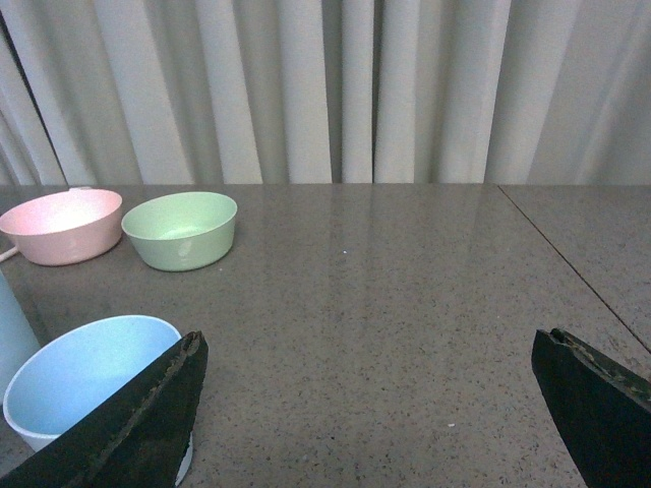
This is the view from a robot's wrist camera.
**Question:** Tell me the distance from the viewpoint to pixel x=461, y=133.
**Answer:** 603 millimeters.

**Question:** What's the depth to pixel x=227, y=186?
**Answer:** 635 millimeters.

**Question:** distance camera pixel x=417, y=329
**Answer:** 339 millimeters.

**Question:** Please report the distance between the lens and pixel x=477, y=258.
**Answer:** 437 millimeters.

